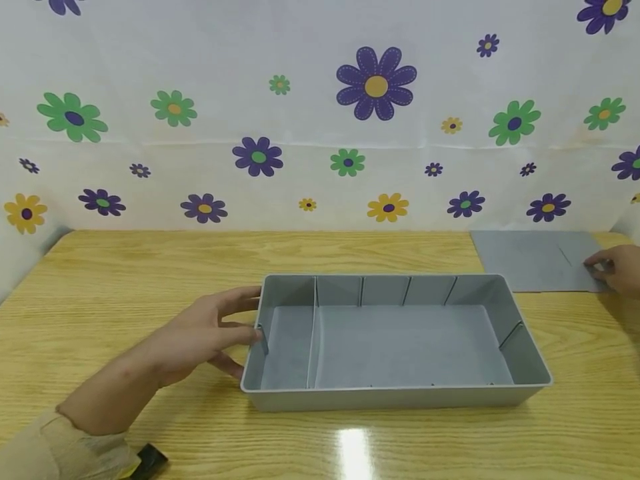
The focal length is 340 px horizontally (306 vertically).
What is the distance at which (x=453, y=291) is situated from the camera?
1.513ft

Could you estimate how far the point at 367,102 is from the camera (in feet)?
1.42

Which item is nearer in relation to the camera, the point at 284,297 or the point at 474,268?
the point at 284,297

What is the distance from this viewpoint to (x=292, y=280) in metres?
0.45

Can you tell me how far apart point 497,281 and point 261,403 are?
1.108 ft

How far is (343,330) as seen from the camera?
0.45m

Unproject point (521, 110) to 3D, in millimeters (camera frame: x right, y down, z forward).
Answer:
(278, -199, 443)

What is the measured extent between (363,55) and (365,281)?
30.3 centimetres

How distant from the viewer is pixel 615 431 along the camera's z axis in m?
0.34

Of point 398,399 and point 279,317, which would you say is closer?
point 398,399

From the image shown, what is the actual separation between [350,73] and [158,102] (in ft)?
0.80

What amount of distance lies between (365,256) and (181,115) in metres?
0.34

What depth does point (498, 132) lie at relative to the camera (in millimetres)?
458

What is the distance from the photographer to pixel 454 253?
0.56m

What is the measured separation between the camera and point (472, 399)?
37.9cm

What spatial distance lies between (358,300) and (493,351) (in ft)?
0.63

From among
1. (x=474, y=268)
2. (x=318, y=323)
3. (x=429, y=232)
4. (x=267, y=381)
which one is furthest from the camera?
(x=429, y=232)

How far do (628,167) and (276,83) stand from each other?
54.2cm

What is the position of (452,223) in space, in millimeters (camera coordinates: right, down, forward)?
(236, -32, 584)

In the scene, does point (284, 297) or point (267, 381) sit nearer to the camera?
point (267, 381)

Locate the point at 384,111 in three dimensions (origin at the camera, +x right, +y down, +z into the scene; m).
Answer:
(0.085, -0.188, 0.442)

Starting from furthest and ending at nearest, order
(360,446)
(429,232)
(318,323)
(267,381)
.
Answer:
(429,232)
(318,323)
(267,381)
(360,446)

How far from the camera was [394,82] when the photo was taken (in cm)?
41.4
